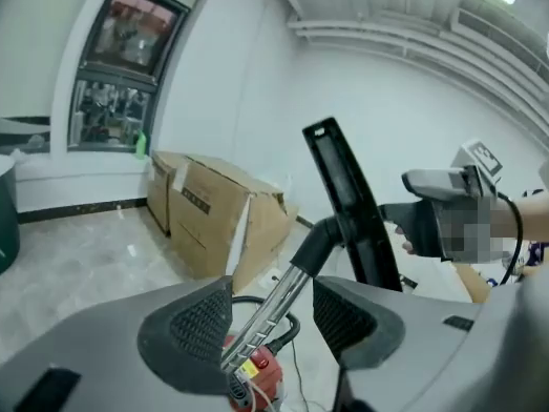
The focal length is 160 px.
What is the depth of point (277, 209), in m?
0.92
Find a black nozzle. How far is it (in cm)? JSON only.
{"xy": [346, 201], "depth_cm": 16.8}
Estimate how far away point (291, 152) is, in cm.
214.7
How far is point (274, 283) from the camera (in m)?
1.01
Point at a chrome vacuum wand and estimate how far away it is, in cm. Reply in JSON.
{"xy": [282, 289], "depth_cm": 16.7}
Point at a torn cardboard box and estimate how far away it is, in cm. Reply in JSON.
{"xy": [211, 213], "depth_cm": 68.0}
